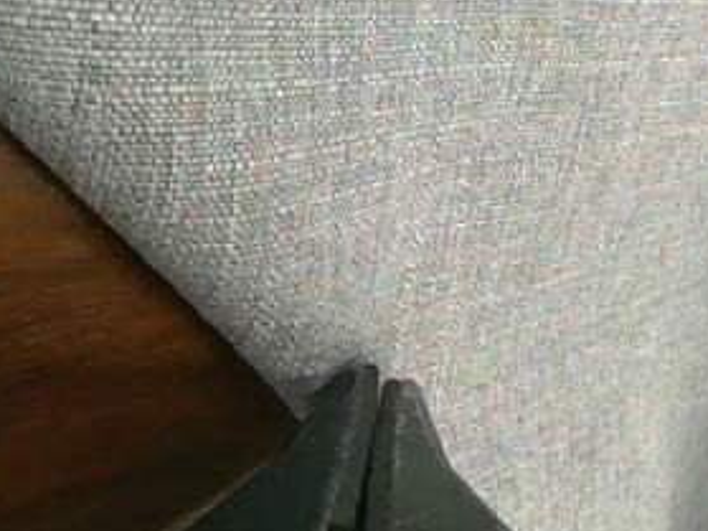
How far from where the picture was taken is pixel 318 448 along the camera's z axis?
111 mm

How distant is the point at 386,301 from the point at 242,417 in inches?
1.15

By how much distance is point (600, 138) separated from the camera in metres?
0.180

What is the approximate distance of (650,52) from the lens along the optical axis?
7.13 inches

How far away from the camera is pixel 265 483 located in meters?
0.100

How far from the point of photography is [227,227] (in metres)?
0.126

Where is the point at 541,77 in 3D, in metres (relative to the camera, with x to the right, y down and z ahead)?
(0.031, -0.031, 0.162)

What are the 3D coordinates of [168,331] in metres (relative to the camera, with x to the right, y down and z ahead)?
(-0.023, 0.008, 0.126)

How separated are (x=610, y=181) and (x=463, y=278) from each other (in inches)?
1.64

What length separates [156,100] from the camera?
113mm

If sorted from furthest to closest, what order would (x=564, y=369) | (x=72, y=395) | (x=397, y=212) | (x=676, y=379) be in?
(x=676, y=379) → (x=564, y=369) → (x=397, y=212) → (x=72, y=395)

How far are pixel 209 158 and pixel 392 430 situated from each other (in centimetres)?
3.9

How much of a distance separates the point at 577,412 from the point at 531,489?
19mm

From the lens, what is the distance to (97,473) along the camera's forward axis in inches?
5.02

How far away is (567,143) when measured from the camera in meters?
0.173

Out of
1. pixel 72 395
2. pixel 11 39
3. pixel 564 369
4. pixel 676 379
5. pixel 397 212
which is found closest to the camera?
pixel 11 39

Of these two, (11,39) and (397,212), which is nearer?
(11,39)

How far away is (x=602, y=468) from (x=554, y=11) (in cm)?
11.6

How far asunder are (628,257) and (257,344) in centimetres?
9.8

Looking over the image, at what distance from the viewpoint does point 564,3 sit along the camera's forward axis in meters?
0.159

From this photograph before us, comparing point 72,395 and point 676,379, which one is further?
point 676,379

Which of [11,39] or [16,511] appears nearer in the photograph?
[11,39]

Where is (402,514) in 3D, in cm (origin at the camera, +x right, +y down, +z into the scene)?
(0.5, 2.3, 9.2)
